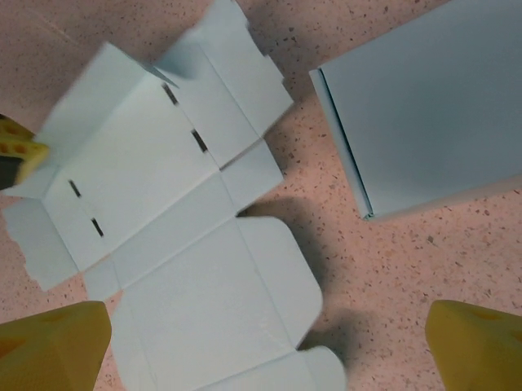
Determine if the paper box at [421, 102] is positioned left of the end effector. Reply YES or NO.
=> NO
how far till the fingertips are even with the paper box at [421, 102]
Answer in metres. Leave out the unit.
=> 0.111
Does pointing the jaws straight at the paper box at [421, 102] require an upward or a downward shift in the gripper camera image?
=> up
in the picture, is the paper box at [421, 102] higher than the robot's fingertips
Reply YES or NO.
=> YES
